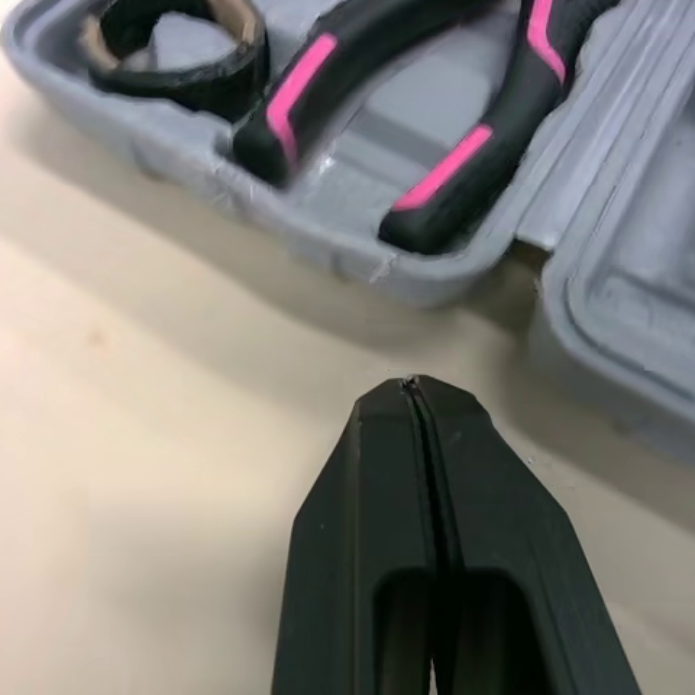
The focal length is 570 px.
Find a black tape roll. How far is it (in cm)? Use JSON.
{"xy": [223, 87], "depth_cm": 12.4}
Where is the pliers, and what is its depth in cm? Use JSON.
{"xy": [361, 35], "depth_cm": 12.6}
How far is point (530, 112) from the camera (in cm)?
12.0
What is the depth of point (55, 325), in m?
0.113
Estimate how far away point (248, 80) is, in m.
0.126
